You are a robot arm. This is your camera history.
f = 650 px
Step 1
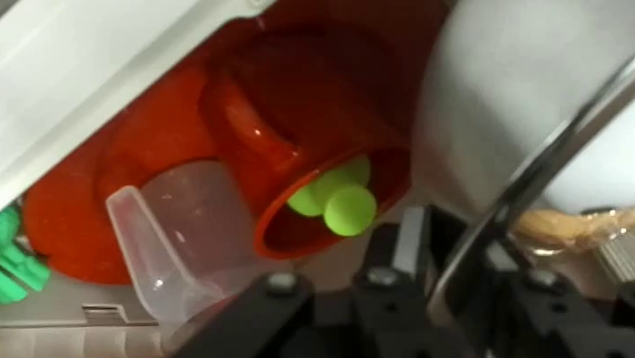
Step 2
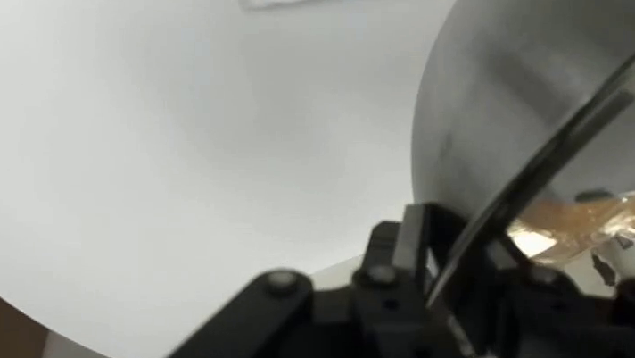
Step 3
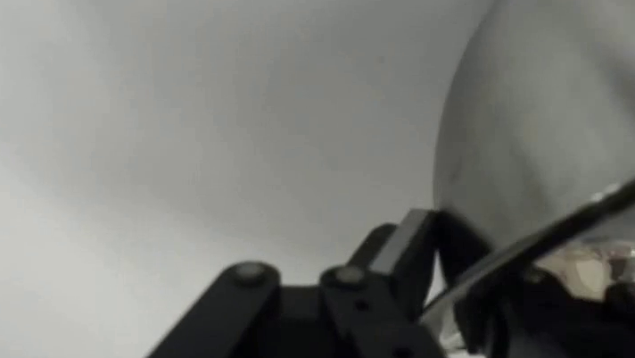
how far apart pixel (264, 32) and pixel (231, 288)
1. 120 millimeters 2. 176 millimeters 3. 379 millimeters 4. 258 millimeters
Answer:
1
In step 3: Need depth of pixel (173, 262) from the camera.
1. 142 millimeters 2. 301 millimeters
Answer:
2
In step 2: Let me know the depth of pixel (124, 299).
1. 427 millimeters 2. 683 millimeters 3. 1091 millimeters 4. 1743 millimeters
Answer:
2
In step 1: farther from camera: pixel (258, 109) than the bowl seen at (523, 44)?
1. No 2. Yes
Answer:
2
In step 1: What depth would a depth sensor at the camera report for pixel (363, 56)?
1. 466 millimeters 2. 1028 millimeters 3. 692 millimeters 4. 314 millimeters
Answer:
4
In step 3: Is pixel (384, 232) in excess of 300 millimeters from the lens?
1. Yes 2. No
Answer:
2
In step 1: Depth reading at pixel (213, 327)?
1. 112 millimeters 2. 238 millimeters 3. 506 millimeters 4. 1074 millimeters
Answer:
1
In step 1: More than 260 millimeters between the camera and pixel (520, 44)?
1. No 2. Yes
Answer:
1
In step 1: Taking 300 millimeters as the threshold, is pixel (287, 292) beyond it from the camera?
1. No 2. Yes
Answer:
1
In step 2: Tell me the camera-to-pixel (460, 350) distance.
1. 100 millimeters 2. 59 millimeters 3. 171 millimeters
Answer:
1
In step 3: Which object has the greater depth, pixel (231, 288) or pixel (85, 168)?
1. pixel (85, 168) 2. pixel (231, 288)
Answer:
1
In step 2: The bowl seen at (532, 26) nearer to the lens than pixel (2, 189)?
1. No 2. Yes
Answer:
2
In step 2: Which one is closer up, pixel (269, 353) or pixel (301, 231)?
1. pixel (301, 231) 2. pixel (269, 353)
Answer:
2
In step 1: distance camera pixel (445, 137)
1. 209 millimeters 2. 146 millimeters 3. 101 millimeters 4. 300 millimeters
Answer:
2
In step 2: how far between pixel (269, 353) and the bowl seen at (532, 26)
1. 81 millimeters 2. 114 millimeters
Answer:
1
